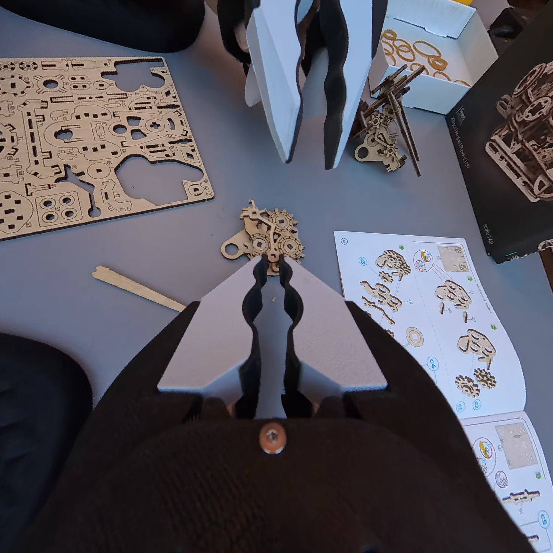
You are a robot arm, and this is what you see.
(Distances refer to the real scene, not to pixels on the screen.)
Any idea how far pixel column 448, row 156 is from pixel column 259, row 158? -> approx 22.4 centimetres
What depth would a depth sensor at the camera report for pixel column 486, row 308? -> 20.7 centimetres from the camera.
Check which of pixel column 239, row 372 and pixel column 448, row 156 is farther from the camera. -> Pixel column 448, row 156 is further.
